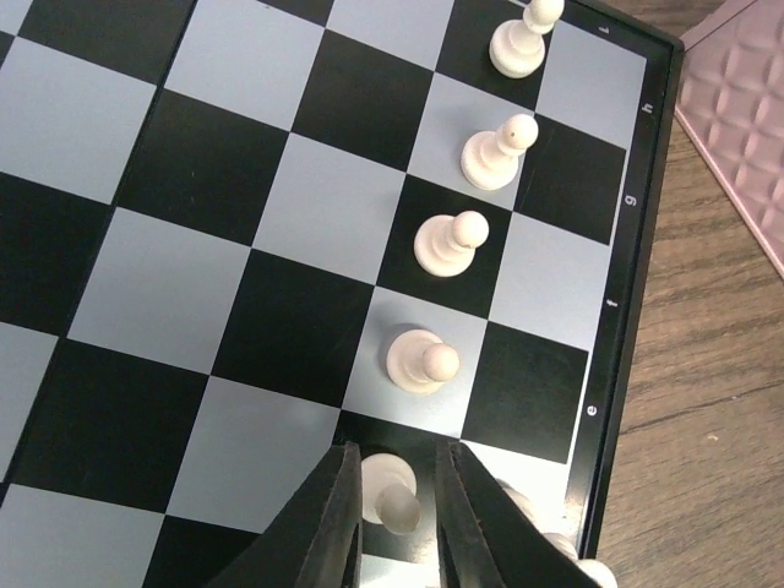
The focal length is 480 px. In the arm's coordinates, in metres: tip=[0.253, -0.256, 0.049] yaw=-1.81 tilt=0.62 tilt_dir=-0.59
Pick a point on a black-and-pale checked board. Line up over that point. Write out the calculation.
Black-and-pale checked board: pixel (224, 168)
Where the gripper would land: (382, 457)
Gap right in the image ≈ -0.039 m
Gap up in the image ≈ 0.070 m
Image right, in the arm's axes = (cos(yaw), sin(yaw)) = (cos(-1.81), sin(-1.81)) = (-0.237, -0.972)
Image up, in the arm's axes = (-sin(yaw), cos(yaw)) = (0.972, -0.237)
Move = gap right × image right + gap up × image up = -0.039 × (-0.237, -0.972) + 0.070 × (0.972, -0.237) = (0.077, 0.021) m
Target = tip + move = (0.253, -0.256) + (0.077, 0.021) = (0.330, -0.235) m
Distance to move = √(0.077² + 0.021²) = 0.080 m
Lined up before moving (within 0.02 m)? 0.080 ≥ 0.02, so no
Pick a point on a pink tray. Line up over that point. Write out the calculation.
Pink tray: pixel (730, 97)
Where the gripper would land: (382, 457)
Gap right in the image ≈ 0.114 m
Gap up in the image ≈ 0.106 m
Image right, in the arm's axes = (cos(yaw), sin(yaw)) = (cos(-1.81), sin(-1.81)) = (-0.237, -0.972)
Image up, in the arm's axes = (-sin(yaw), cos(yaw)) = (0.972, -0.237)
Move = gap right × image right + gap up × image up = 0.114 × (-0.237, -0.972) + 0.106 × (0.972, -0.237) = (0.076, -0.136) m
Target = tip + move = (0.253, -0.256) + (0.076, -0.136) = (0.329, -0.392) m
Distance to move = √(0.076² + (-0.136)²) = 0.156 m
Lined up before moving (within 0.02 m)? 0.156 ≥ 0.02, so no
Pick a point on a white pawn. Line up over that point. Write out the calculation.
White pawn: pixel (491, 153)
Where the gripper would land: (382, 457)
Gap right in the image ≈ 0.028 m
Gap up in the image ≈ 0.076 m
Image right, in the arm's axes = (cos(yaw), sin(yaw)) = (cos(-1.81), sin(-1.81)) = (-0.237, -0.972)
Image up, in the arm's axes = (-sin(yaw), cos(yaw)) = (0.972, -0.237)
Move = gap right × image right + gap up × image up = 0.028 × (-0.237, -0.972) + 0.076 × (0.972, -0.237) = (0.067, -0.045) m
Target = tip + move = (0.253, -0.256) + (0.067, -0.045) = (0.320, -0.301) m
Distance to move = √(0.067² + (-0.045)²) = 0.081 m
Lined up before moving (within 0.02 m)? 0.081 ≥ 0.02, so no
